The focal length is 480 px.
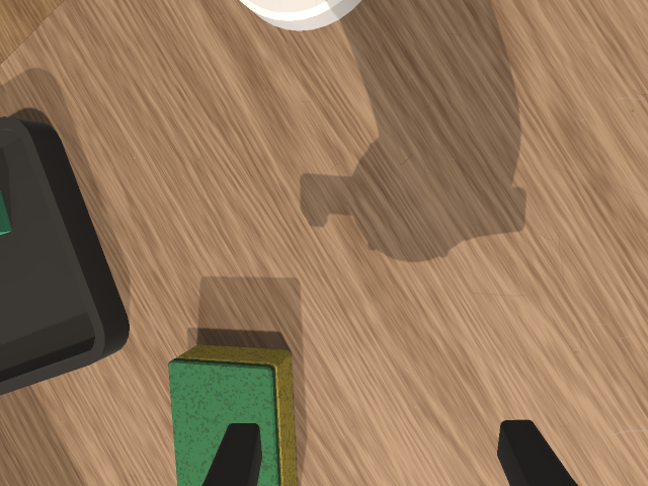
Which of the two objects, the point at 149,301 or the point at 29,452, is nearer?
the point at 149,301

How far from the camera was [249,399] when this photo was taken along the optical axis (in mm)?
268

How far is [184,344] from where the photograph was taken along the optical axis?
0.313 m

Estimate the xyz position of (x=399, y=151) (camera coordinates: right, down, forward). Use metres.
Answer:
(0.041, -0.049, 0.261)

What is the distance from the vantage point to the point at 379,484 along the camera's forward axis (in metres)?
0.286

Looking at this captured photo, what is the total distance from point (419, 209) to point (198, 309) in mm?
151

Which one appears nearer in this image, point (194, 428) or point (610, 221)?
point (610, 221)

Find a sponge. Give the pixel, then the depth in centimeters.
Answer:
(227,398), 27.2 centimeters

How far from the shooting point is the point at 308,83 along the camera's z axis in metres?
0.271

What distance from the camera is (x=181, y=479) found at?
28.7cm

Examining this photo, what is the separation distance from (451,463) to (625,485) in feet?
0.284

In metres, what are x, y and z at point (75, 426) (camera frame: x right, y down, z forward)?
(-0.178, 0.132, 0.347)

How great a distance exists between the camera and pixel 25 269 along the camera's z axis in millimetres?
339

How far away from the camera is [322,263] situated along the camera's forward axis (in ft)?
0.921

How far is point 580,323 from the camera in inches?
9.68

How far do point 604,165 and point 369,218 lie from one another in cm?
11.9

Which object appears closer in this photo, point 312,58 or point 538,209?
point 538,209

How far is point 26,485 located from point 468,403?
0.335 meters
